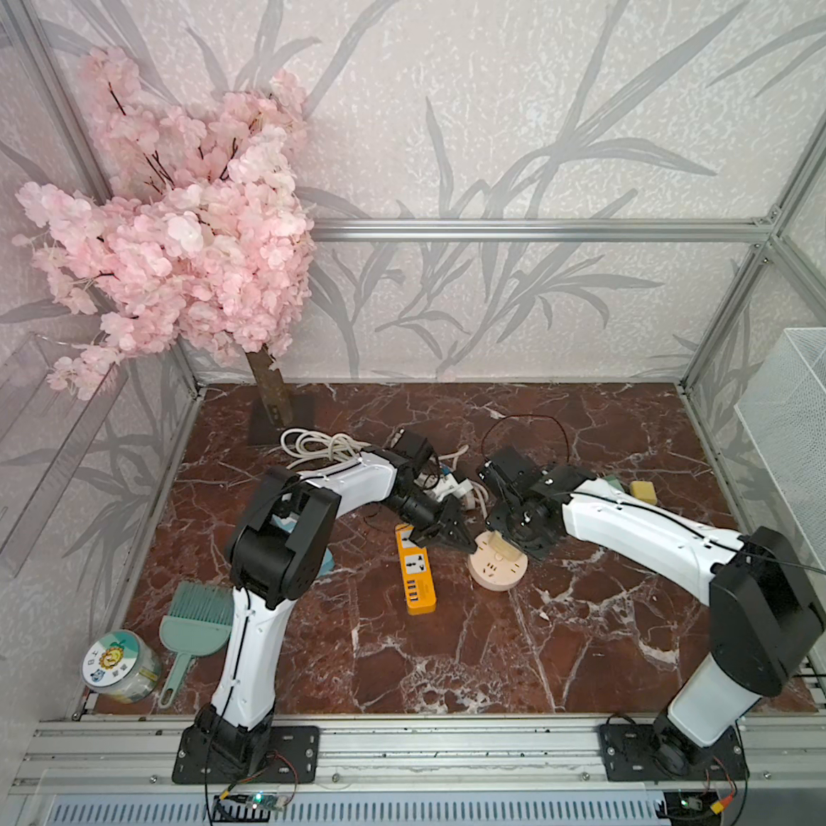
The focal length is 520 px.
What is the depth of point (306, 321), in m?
1.144
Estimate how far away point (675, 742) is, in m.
0.653
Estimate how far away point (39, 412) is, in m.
0.752
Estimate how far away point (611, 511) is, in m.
0.570
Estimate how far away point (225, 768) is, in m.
0.685
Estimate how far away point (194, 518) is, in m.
1.006
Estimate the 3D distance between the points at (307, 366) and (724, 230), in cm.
89.7
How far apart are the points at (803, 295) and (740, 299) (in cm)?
18.2
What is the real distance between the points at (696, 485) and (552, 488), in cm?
58.5
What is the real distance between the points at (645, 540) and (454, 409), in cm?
69.1
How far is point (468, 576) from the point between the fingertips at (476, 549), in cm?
6.6
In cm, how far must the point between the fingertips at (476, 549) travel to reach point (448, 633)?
14.5
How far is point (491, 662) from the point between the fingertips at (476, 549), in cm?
17.7
